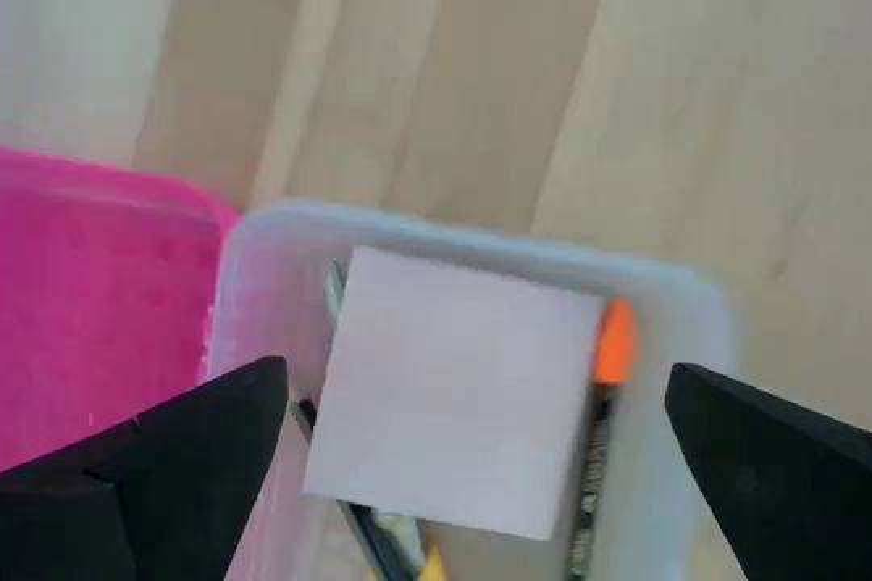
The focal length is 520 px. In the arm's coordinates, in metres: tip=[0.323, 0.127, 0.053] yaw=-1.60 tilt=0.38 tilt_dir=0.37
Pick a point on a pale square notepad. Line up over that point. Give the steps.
Pale square notepad: pixel (459, 388)
Where the gripper would land: (490, 360)
Gap right in the image ~ -0.010 m
Gap up in the image ~ -0.009 m
Image right, in the arm's axes = (cos(yaw), sin(yaw)) = (cos(-1.60), sin(-1.60)) = (-0.029, -1.000)
Image up, in the arm's axes = (-sin(yaw), cos(yaw)) = (1.000, -0.029)
Move = gap right * image right + gap up * image up = -0.010 * (-0.029, -1.000) + (-0.009) * (1.000, -0.029) = (-0.009, 0.010) m
Goal = tip + move = (0.323, 0.127) + (-0.009, 0.010) = (0.314, 0.137) m
Length of the move = sqrt((-0.009)**2 + 0.010**2) = 0.013 m
Lined up before moving (within 0.02 m)? 0.013 < 0.02, so yes
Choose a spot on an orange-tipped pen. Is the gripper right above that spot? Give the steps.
Orange-tipped pen: pixel (616, 342)
Where the gripper would land: (490, 360)
Gap right in the image ~ 0.036 m
Gap up in the image ~ 0.004 m
Image right, in the arm's axes = (cos(yaw), sin(yaw)) = (cos(-1.60), sin(-1.60)) = (-0.029, -1.000)
Image up, in the arm's axes = (-sin(yaw), cos(yaw)) = (1.000, -0.029)
Move = gap right * image right + gap up * image up = 0.036 * (-0.029, -1.000) + 0.004 * (1.000, -0.029) = (0.003, -0.036) m
Goal = tip + move = (0.323, 0.127) + (0.003, -0.036) = (0.326, 0.091) m
Length of the move = sqrt(0.003**2 + (-0.036)**2) = 0.036 m
Lined up (within 0.02 m)? 0.036 >= 0.02, so no
